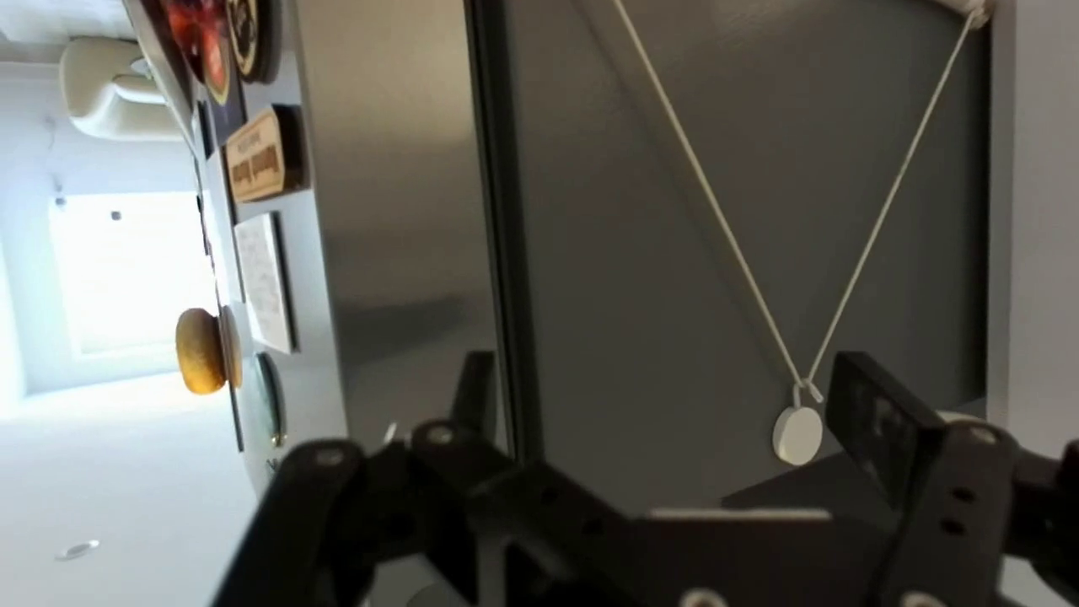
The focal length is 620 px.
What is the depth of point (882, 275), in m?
0.38
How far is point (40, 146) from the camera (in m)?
3.18
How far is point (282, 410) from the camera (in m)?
0.31
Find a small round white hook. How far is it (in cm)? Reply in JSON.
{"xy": [797, 435], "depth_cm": 34.1}
